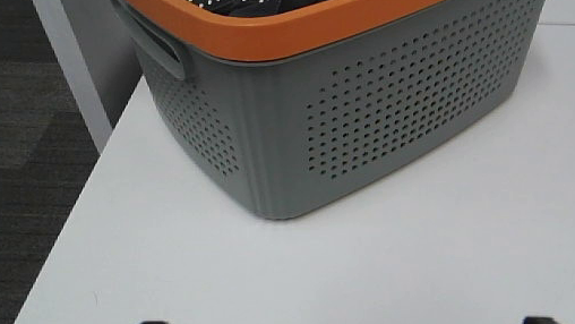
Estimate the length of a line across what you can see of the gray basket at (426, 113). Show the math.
Real size ≈ 34.9 cm
Edges: (151, 92), (511, 92)
Size in the image = 511 − 151 = 360 px
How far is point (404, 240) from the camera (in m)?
0.465
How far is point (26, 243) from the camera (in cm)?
137.3
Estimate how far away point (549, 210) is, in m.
0.488
